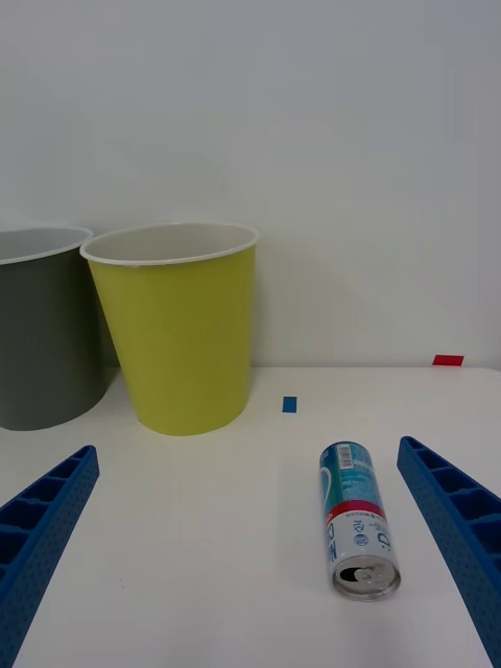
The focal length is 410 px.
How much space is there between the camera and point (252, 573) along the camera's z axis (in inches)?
13.43

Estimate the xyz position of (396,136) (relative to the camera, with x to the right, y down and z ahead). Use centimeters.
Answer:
(18.6, -24.9, 50.5)

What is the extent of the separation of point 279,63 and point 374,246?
258 millimetres

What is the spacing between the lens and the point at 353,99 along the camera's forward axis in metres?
0.49

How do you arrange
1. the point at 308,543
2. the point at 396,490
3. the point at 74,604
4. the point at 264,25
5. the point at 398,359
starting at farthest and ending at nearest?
the point at 398,359, the point at 264,25, the point at 396,490, the point at 308,543, the point at 74,604

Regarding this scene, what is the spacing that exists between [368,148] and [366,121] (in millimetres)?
31

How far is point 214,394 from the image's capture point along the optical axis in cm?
49.2

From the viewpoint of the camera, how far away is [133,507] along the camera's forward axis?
0.41 m

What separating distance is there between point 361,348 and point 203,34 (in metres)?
0.47

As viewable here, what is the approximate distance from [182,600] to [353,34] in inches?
23.52

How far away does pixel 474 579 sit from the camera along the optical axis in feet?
0.30

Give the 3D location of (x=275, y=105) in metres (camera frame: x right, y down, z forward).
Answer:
(0.035, -0.284, 0.500)

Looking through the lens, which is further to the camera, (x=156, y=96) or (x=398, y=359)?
(x=398, y=359)

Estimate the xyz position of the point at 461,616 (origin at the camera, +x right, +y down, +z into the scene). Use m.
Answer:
(0.161, 0.209, 0.304)

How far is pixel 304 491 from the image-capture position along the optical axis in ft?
1.38

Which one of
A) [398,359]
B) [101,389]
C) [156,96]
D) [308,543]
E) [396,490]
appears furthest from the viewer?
[398,359]

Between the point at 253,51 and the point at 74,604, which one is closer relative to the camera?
the point at 74,604

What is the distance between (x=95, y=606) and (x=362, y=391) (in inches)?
16.06

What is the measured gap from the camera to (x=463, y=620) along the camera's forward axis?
0.989 ft

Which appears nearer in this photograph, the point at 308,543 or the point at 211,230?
the point at 308,543

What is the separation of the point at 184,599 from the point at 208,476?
135 mm

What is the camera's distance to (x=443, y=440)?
48.1 centimetres

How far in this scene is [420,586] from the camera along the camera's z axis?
0.33m
